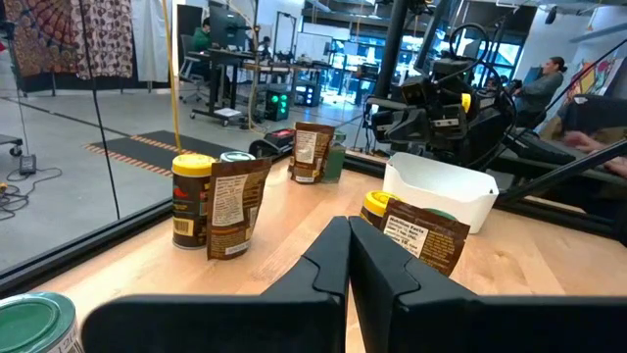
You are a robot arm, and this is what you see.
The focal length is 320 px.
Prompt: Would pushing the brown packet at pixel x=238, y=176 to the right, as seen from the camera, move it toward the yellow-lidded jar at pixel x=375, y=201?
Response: yes

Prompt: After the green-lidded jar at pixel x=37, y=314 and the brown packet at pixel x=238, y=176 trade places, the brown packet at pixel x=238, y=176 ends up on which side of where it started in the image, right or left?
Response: left

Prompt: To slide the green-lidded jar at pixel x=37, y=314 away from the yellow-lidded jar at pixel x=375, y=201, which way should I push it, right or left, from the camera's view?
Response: left

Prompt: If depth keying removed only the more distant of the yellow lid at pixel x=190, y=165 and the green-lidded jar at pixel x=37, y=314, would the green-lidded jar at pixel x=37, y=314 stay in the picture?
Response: yes

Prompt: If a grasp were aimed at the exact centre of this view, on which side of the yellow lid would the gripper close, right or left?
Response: right

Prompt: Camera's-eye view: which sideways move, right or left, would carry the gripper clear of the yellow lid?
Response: right

